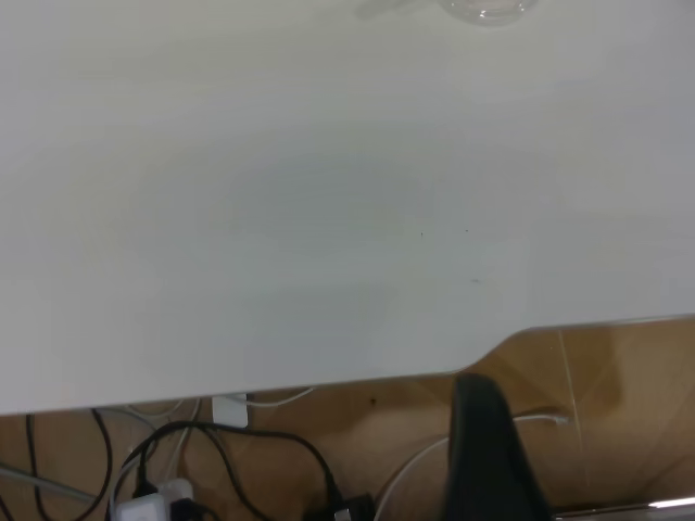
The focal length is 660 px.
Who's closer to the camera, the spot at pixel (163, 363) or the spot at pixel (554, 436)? spot at pixel (163, 363)
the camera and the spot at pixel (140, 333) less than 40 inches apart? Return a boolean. True
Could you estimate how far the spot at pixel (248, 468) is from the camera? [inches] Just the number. 47.2
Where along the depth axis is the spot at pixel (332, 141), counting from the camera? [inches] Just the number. 18.5
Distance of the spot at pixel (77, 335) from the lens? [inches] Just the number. 17.2
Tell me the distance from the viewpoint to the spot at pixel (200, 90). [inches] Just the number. 18.9
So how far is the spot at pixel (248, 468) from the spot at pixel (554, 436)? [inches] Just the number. 22.2
